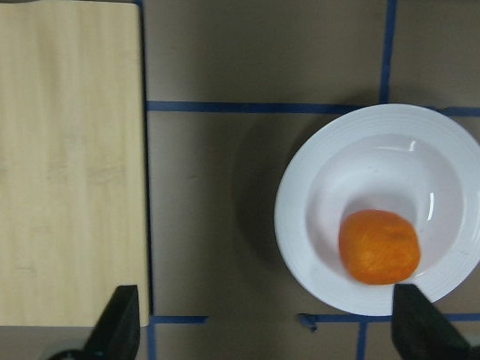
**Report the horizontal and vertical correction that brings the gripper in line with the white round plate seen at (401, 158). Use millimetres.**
Lining the jaws up with the white round plate requires a translation of 162 mm right and 14 mm up.

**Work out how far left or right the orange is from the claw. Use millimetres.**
The arm's lateral step to align the jaws with the orange is 124 mm right.

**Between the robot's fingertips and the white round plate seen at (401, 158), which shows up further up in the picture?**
The white round plate seen at (401, 158) is further up in the picture.

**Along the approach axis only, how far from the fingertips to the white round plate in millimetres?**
Along the gripper's pointing direction, the white round plate lies ahead of the fingertips by 272 mm.

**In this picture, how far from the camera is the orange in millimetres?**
As far as I can tell, the orange is 381 mm from the camera.

